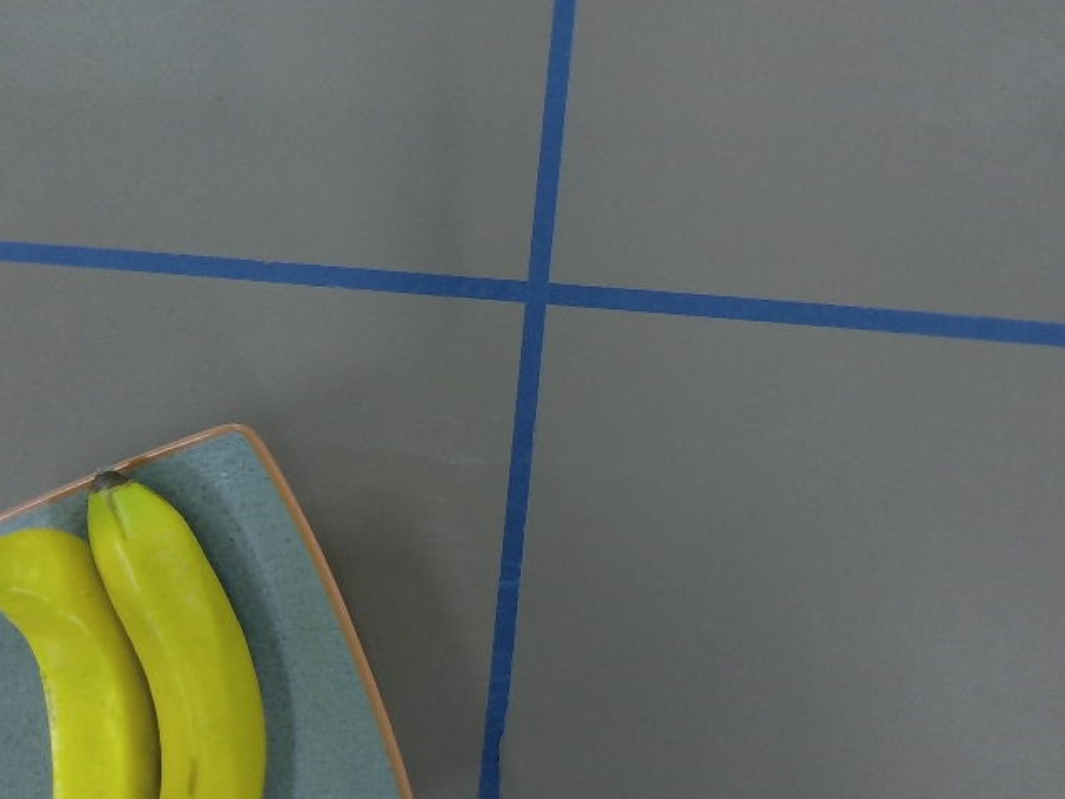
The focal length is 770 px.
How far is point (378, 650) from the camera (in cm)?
37.7
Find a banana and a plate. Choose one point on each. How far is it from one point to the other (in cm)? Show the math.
Banana: pixel (163, 590), depth ~ 30.7 cm
Plate: pixel (330, 741), depth ~ 33.1 cm
Difference across the image ~ 9.3 cm
Depth difference = 33.1 - 30.7 = 2.4 cm
Distance = sqrt(difference across the image**2 + depth difference**2) = sqrt(9.3**2 + 2.4**2) = 9.6 cm
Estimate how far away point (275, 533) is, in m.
0.322
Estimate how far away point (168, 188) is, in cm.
38.4
